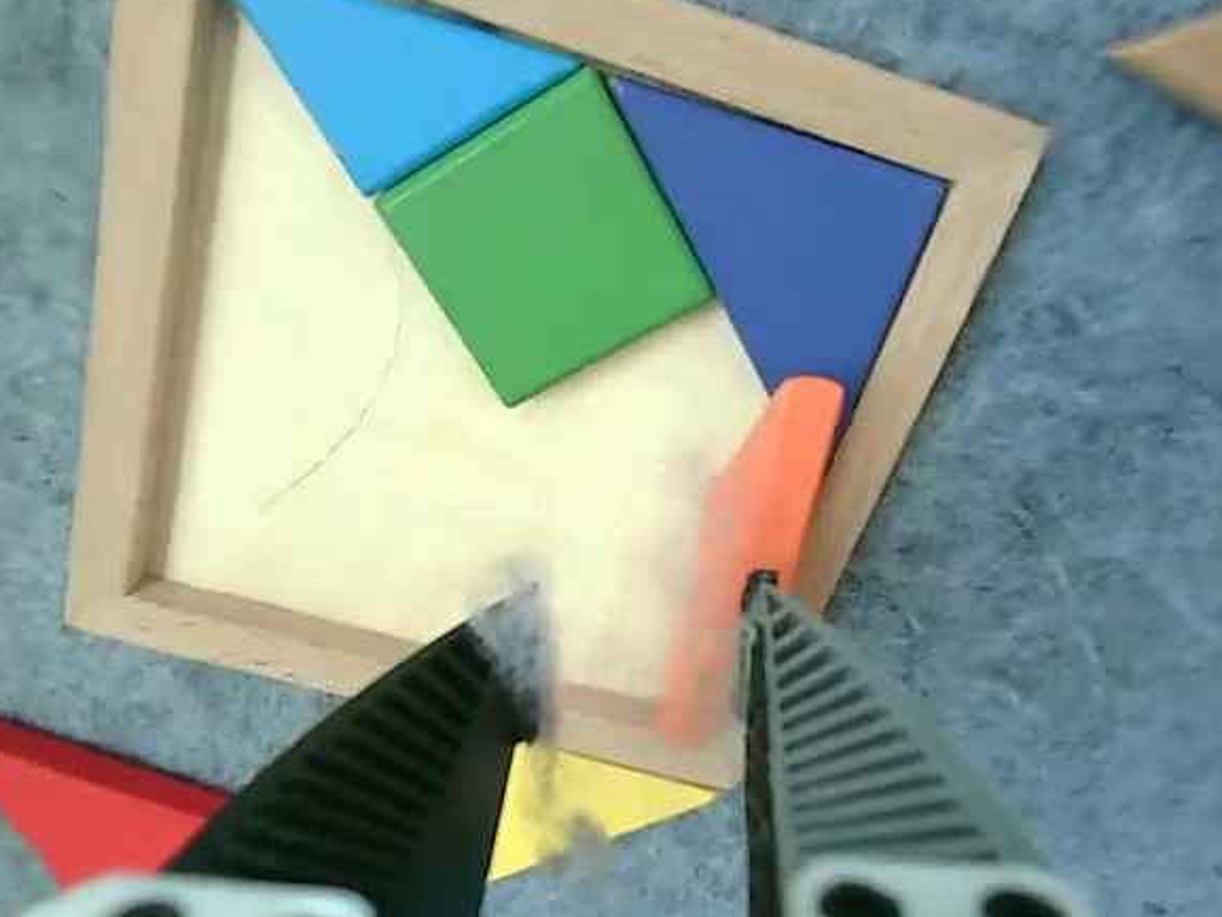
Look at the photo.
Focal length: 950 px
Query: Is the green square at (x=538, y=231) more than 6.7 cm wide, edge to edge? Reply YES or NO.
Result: NO.
